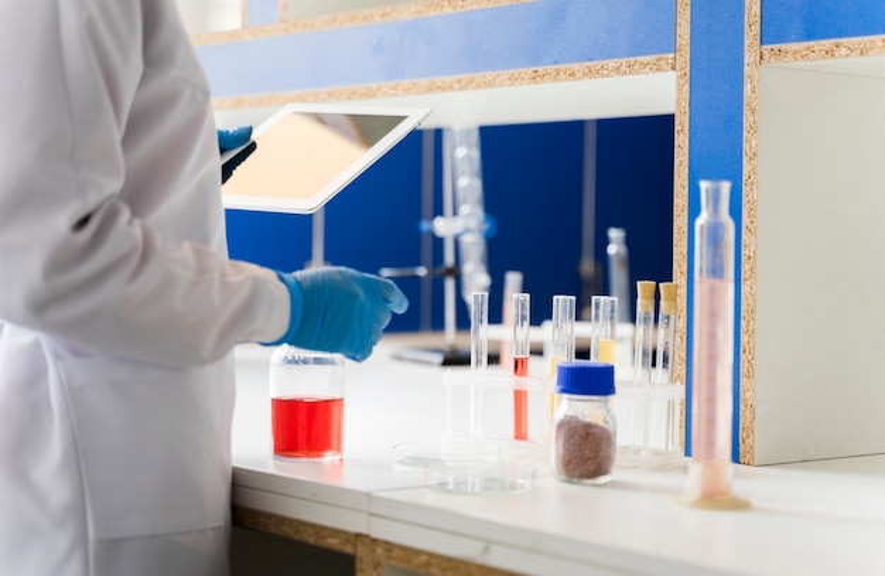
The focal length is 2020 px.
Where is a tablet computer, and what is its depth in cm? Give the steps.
Pixel: (313, 154)
Edges: (222, 193), (427, 109)
Apparent size = sqrt((427 - 222)**2 + (193 - 109)**2) = 222 px
True size ~ 22.9 cm
Depth = focal length * true size / apparent size = 2020 * 22.9 / 222 = 208.4 cm
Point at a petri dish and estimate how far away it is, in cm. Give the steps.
Pixel: (482, 477)
Edges: (427, 477), (533, 476)
Apparent size = sqrt((533 - 427)**2 + (477 - 476)**2) = 106 px
True size ~ 9.0 cm
Depth = focal length * true size / apparent size = 2020 * 9.0 / 106 = 171.5 cm
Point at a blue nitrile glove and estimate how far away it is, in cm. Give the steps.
Pixel: (340, 310)
Edges: (291, 310), (407, 307)
Apparent size = sqrt((407 - 291)**2 + (310 - 307)**2) = 116 px
True size ~ 10.2 cm
Depth = focal length * true size / apparent size = 2020 * 10.2 / 116 = 177.6 cm
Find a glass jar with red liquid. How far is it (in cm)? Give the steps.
Pixel: (306, 404)
Edges: (303, 350), (311, 460)
Apparent size = sqrt((311 - 303)**2 + (460 - 350)**2) = 110 px
True size ~ 10.3 cm
Depth = focal length * true size / apparent size = 2020 * 10.3 / 110 = 189.1 cm
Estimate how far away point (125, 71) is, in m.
1.663
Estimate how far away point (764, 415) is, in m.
1.934
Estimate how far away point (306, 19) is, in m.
2.502
